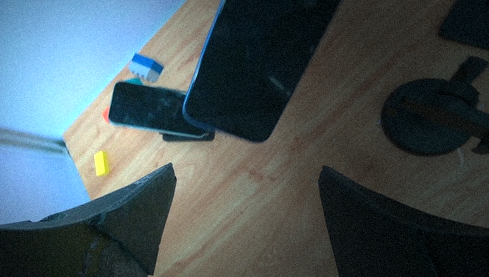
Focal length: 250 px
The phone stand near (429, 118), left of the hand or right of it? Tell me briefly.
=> From what I can see, right.
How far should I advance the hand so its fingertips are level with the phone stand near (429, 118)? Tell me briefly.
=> Roughly 6.4 centimetres ahead of the tips.
